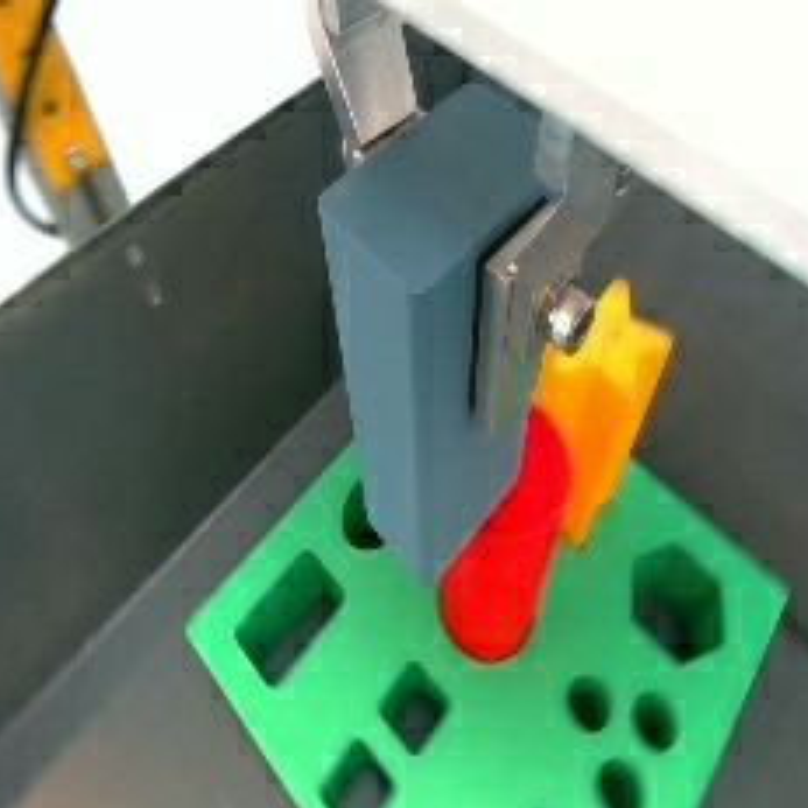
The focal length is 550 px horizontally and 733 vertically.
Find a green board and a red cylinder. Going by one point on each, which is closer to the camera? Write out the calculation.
Green board: pixel (421, 767), depth ≈ 25.6 cm
Red cylinder: pixel (491, 592), depth ≈ 22.8 cm
Compare the depths: 22.8 < 25.6
Closer to the camera: red cylinder
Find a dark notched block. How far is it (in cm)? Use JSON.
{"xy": [407, 232], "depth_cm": 11.2}
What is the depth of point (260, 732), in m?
0.264
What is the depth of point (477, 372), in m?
0.131
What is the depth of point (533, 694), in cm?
27.0
